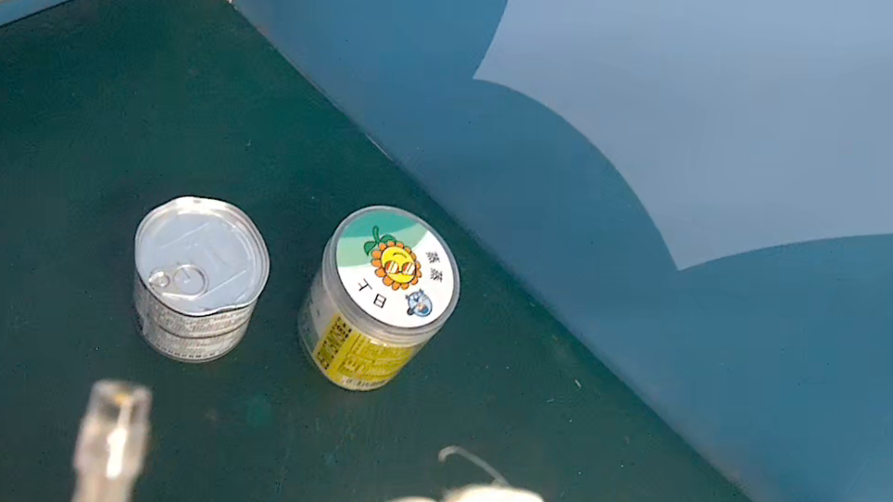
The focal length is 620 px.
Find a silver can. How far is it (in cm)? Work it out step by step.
Position in the image: (199, 244)
Endpoints: (135, 279), (267, 279)
Size in the image = 267 − 135 = 132 px
Real size ≈ 7.0 cm
Distance = focal length × real size / size in the image = 620 × 7.0 / 132 = 32.9 cm
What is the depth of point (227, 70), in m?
0.487
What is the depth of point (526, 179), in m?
0.504
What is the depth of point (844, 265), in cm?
40.2
